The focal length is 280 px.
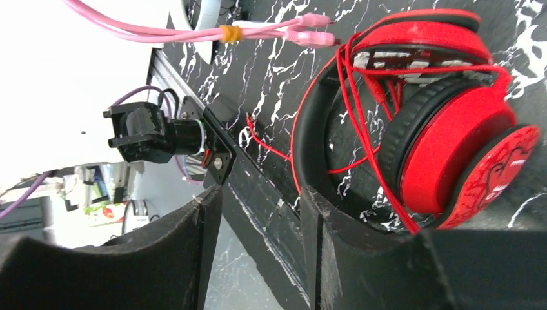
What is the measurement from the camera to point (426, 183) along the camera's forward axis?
156mm

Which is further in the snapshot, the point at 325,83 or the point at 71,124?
the point at 71,124

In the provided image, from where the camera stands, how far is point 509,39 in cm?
18.6

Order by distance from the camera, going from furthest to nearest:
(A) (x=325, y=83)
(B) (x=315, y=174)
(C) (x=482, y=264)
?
(B) (x=315, y=174) > (A) (x=325, y=83) > (C) (x=482, y=264)

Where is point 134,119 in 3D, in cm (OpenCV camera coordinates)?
(-19.8, -5.4, 39.6)

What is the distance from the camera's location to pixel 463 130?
0.473 feet

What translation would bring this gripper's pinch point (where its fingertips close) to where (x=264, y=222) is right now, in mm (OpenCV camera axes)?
(-5, 73, 243)

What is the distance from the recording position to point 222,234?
18.74 inches

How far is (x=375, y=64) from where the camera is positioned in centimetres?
19.5

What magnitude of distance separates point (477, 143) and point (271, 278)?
315mm

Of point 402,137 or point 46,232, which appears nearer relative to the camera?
point 402,137

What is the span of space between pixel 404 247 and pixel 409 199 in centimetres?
14.3

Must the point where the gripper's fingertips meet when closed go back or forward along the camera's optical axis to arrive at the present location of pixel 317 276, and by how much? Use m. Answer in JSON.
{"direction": "back", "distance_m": 0.053}

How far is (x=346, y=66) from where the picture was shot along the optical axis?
0.674 feet

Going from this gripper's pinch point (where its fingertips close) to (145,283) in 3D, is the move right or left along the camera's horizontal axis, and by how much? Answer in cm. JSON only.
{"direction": "left", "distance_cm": 1.9}

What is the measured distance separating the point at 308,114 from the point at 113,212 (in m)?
0.839

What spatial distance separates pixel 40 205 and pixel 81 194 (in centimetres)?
155.7

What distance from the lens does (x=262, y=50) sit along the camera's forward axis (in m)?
0.375

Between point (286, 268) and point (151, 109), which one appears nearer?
point (286, 268)

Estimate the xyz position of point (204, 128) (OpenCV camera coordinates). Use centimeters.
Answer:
(-12.0, -5.0, 48.4)

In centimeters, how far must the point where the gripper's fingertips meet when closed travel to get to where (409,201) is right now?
9.2

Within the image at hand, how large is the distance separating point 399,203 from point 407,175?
0.026 m

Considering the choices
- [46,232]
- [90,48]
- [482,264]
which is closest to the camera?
[482,264]

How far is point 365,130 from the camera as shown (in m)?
0.186

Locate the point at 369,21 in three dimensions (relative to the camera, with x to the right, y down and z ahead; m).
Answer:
(0.089, -0.127, 0.260)

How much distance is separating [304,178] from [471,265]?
0.813ft

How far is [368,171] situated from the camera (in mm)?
269
